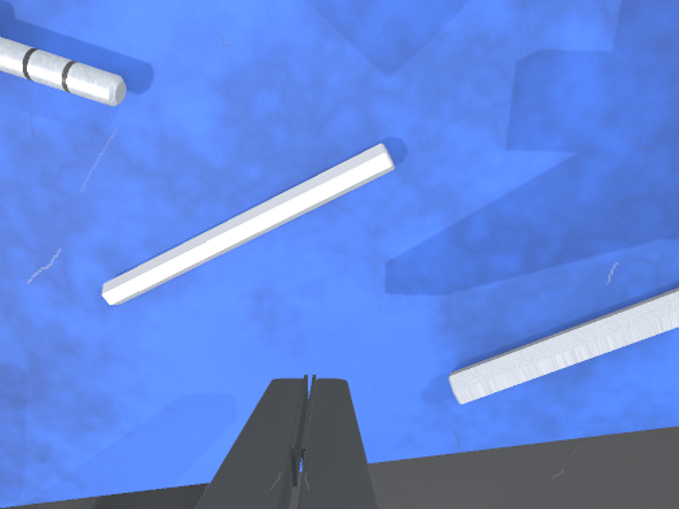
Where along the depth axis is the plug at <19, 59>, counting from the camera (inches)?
approx. 3.7 in
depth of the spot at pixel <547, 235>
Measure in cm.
approx. 11.2 cm
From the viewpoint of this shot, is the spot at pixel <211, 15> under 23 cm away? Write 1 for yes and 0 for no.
1
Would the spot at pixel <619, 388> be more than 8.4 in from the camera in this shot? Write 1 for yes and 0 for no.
0
